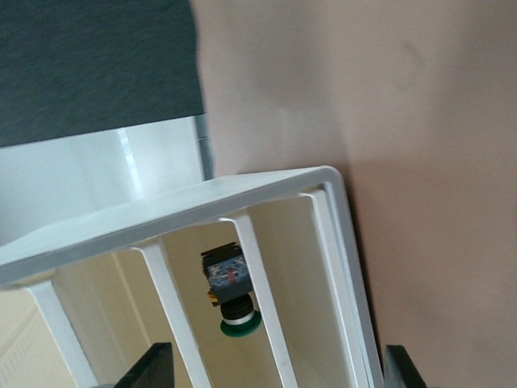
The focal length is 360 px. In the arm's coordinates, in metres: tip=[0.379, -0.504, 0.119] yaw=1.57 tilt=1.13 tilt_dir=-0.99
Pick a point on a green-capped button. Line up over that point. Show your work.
Green-capped button: at (232, 296)
Spot straight below the gripper: (466, 270)
Error right in the picture: about -0.131 m
Error up in the picture: about -0.080 m
Picture right, in the arm's axes = (cos(yaw), sin(yaw)) = (cos(1.57), sin(1.57)) = (0.001, 1.000)
Picture up, in the arm's axes = (-sin(yaw), cos(yaw)) = (-1.000, 0.001)
Move = error right * picture right + error up * picture up = -0.131 * (0.001, 1.000) + (-0.080) * (-1.000, 0.001) = (0.080, -0.131) m
Goal = tip + move = (0.379, -0.504) + (0.080, -0.131) = (0.459, -0.635) m
Distance to move = sqrt(0.080^2 + (-0.131)^2) = 0.153 m
Lined up to begin with (within 0.02 m)? 0.153 >= 0.02, so no
